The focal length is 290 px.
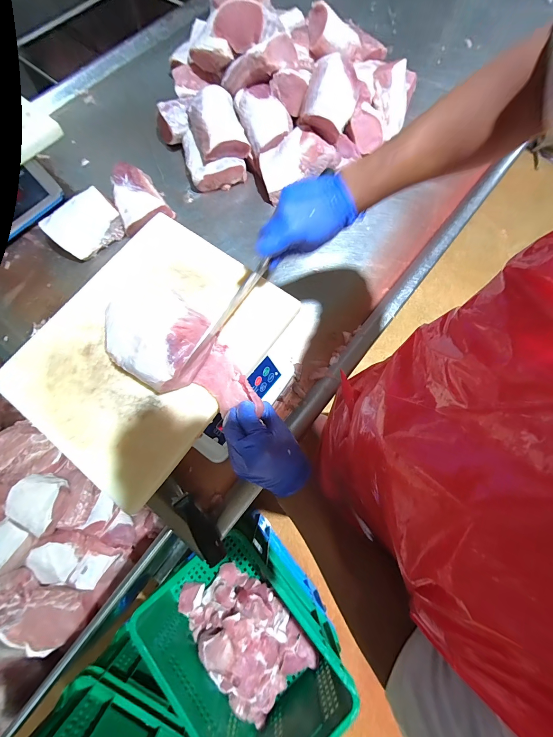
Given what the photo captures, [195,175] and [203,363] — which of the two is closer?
[203,363]

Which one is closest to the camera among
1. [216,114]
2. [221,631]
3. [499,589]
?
[499,589]

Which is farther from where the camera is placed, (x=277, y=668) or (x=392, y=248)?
(x=277, y=668)

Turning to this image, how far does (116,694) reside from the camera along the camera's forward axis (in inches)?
28.83

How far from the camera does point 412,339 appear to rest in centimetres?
32.2

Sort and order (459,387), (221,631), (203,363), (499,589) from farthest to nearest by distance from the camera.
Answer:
1. (221,631)
2. (203,363)
3. (459,387)
4. (499,589)

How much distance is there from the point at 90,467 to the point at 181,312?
241 mm

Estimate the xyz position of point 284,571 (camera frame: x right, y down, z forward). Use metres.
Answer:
(0.028, 0.677, 0.978)

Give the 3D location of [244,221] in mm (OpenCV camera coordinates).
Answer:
(-82, -370, 737)

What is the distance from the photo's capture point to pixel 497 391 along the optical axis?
0.597 feet

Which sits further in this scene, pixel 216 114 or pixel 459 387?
pixel 216 114

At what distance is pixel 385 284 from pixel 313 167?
0.332 meters

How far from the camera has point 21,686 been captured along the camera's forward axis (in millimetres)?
718

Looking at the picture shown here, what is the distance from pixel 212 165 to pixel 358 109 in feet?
1.260

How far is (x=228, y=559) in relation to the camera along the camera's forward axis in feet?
3.344

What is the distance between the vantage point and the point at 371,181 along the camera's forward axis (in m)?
0.348

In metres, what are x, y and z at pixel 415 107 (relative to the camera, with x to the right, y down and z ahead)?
(0.402, -0.757, 0.852)

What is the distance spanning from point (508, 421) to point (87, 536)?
1.042m

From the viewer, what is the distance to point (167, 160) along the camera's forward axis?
82.5cm

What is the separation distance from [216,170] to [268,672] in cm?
142.0

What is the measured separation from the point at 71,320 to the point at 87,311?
1.08 inches

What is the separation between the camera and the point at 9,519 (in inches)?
30.93

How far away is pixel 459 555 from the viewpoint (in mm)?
143
